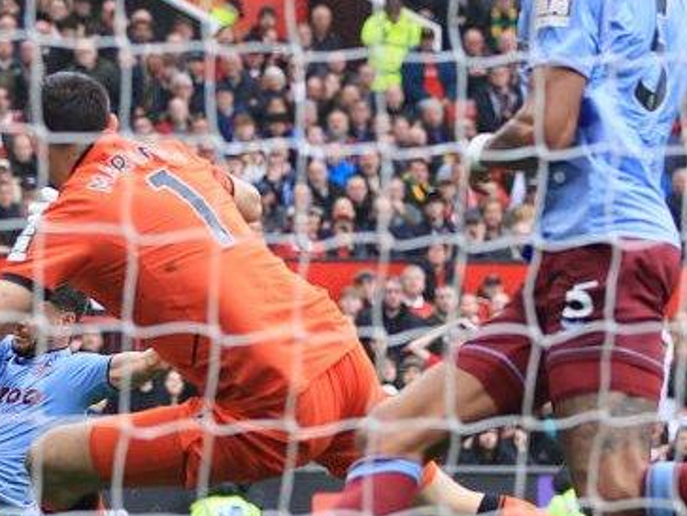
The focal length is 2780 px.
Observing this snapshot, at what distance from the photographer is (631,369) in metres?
7.09

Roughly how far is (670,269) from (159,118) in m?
8.30

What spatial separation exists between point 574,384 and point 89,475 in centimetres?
158

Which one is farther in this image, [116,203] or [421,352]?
[421,352]

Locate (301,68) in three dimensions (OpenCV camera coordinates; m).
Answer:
(-0.14, -0.63, 9.38)

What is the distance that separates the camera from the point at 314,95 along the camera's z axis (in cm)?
1438

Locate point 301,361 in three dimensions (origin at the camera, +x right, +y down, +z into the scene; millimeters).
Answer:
(-118, 290, 7762)

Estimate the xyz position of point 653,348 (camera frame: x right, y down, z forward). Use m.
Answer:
(0.79, 0.23, 7.13)

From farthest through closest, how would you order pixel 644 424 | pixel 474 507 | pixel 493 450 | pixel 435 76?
pixel 493 450 → pixel 435 76 → pixel 474 507 → pixel 644 424

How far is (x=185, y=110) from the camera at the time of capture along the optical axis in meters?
13.6

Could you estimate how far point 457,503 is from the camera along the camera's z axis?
829 cm

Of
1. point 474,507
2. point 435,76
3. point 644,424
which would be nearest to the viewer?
point 644,424

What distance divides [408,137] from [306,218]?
751mm

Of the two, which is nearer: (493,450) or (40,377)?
(40,377)

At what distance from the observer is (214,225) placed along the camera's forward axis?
786 cm

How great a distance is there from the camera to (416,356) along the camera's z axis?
14.2 m

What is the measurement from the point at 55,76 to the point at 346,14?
7184mm

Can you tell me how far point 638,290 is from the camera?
720 centimetres

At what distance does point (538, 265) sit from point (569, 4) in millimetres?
702

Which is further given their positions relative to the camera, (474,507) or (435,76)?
(435,76)

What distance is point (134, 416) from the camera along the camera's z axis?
806 cm

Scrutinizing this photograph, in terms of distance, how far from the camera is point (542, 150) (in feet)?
22.4

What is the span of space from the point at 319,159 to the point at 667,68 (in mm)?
7992
